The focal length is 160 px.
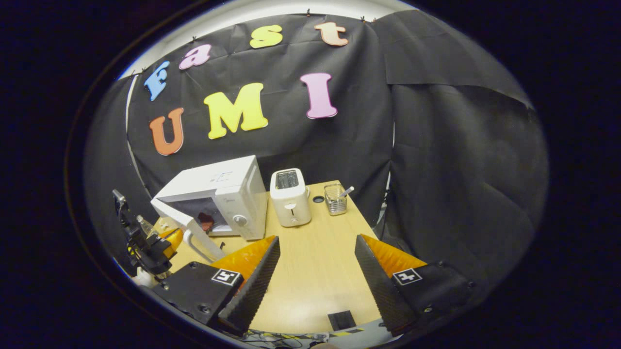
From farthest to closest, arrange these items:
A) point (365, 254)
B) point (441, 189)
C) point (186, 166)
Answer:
point (186, 166) > point (441, 189) > point (365, 254)

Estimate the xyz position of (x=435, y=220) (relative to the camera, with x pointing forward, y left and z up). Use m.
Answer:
(0.644, -0.701, -0.270)

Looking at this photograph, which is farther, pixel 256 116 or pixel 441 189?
pixel 256 116

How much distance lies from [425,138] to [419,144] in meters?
0.065

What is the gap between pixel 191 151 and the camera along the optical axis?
2.351ft

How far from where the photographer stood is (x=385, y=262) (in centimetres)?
8.4

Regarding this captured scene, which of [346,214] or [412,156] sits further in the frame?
[412,156]

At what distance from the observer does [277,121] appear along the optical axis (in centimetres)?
76.9

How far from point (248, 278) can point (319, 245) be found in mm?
454

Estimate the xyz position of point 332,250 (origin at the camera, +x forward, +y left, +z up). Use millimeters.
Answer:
(456, -63, -265)

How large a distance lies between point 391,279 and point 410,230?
1.105m

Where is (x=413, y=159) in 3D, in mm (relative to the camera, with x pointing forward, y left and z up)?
(752, -575, 126)

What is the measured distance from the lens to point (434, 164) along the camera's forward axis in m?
0.602

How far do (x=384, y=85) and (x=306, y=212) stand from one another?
2.974ft

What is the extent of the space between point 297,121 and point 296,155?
21.3 centimetres

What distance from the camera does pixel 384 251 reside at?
10.0 centimetres

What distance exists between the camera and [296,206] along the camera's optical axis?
0.529 meters

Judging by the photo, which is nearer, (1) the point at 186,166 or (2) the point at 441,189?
(2) the point at 441,189

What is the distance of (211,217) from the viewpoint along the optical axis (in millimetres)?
535

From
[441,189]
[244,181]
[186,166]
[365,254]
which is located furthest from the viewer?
[186,166]

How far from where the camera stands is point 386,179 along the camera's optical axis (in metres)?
1.037

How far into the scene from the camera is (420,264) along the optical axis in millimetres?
70

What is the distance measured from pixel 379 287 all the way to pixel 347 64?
997 millimetres
